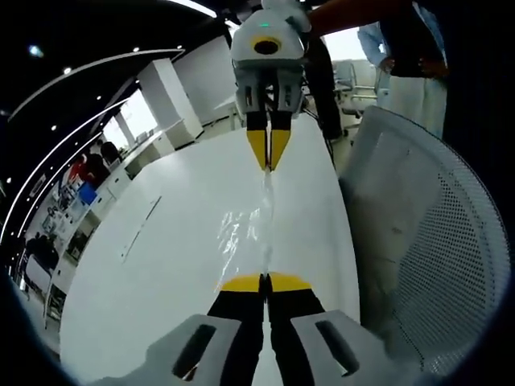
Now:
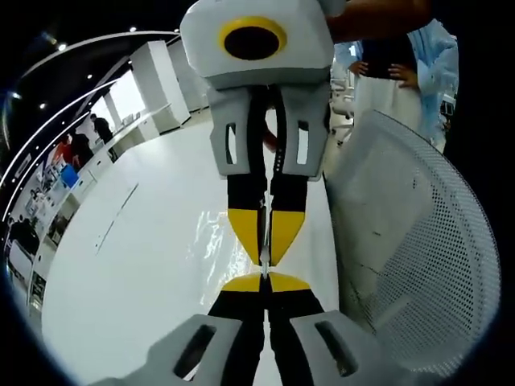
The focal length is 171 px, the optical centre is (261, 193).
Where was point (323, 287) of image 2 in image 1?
[343, 283]
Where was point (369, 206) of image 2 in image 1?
[383, 201]
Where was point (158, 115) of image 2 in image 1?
[171, 131]
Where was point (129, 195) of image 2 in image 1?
[151, 208]
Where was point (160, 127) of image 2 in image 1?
[175, 143]
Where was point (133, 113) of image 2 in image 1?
[147, 131]
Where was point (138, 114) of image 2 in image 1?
[151, 131]
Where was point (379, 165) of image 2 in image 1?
[388, 161]
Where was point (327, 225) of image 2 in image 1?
[344, 224]
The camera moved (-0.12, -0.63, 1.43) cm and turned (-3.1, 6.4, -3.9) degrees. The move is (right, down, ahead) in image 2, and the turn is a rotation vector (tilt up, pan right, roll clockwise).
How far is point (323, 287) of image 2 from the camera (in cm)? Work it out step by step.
In image 1: (343, 283)
Lens distortion: too large to triangulate
Depth ≈ 18.5 cm
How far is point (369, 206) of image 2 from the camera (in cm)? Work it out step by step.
In image 1: (383, 201)
Lens distortion: too large to triangulate
Depth ≈ 20.8 cm
